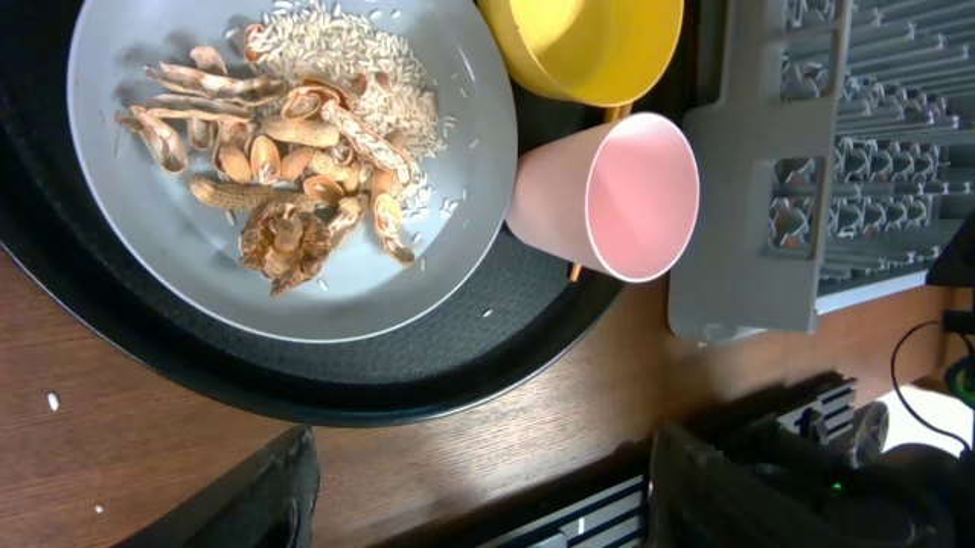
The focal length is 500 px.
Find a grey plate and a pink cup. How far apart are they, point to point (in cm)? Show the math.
Grey plate: at (177, 235), depth: about 19.8 cm
Pink cup: at (604, 200), depth: about 28.9 cm
Offset in the image plane: about 19.5 cm
Depth offset = 28.9 - 19.8 = 9.1 cm
Straight-line distance = sqrt(offset in the image plane^2 + depth offset^2) = sqrt(19.5^2 + 9.1^2) = 21.5 cm
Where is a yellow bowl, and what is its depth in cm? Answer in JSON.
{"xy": [587, 47], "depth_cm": 29.8}
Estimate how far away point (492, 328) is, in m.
0.295
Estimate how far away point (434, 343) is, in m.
0.276
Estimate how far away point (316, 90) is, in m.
0.205
